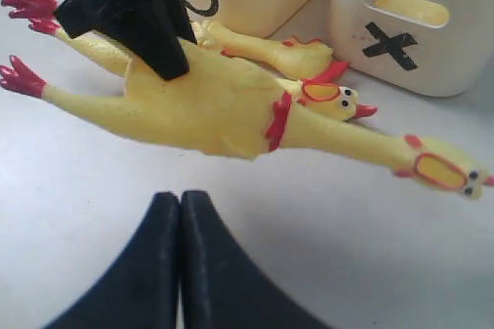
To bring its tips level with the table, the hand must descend 10.9 inches.
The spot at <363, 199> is 0.0 inches above the table.
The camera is 15.2 inches above the table.
